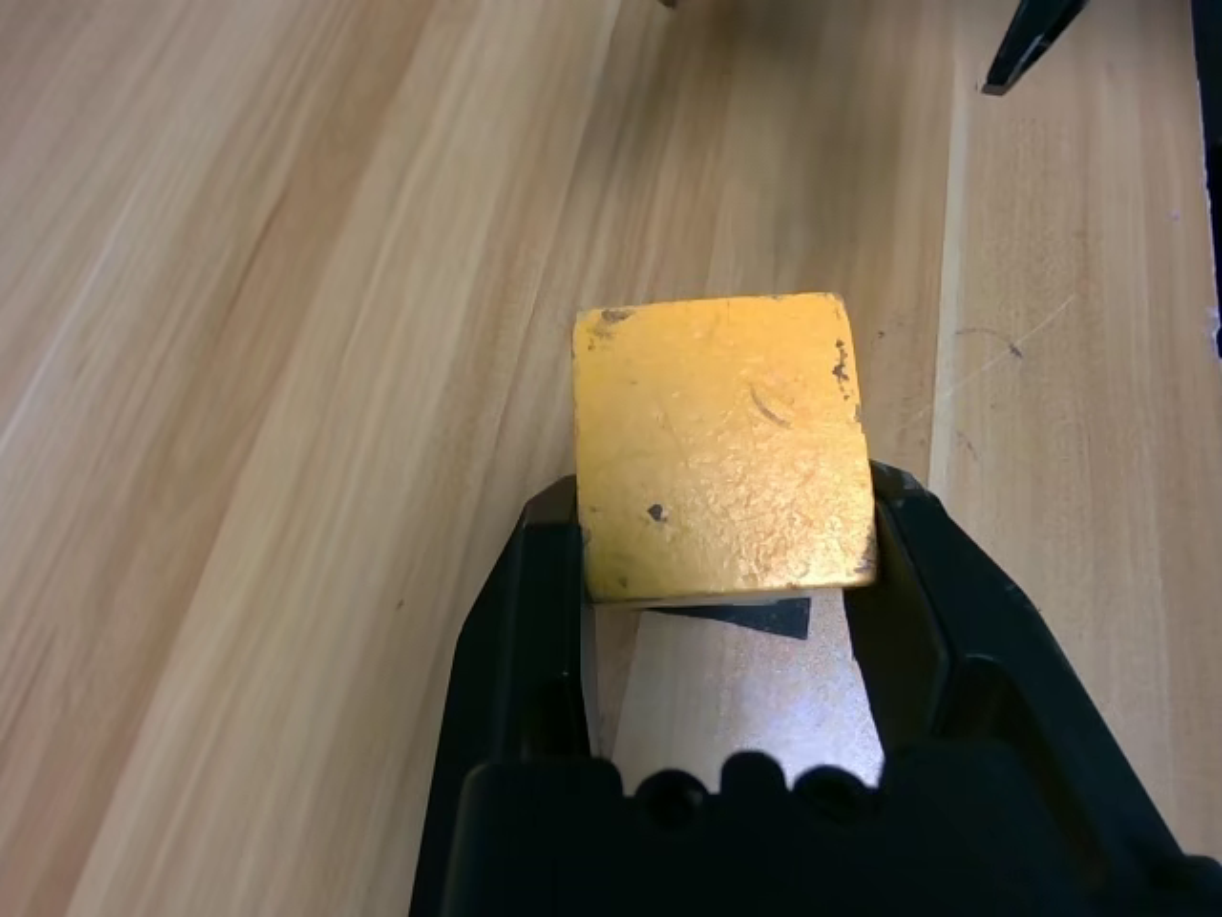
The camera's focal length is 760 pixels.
Q: How wide is the yellow block near [722, 467] from the gripper's point of view? Use m.
A: 0.043 m
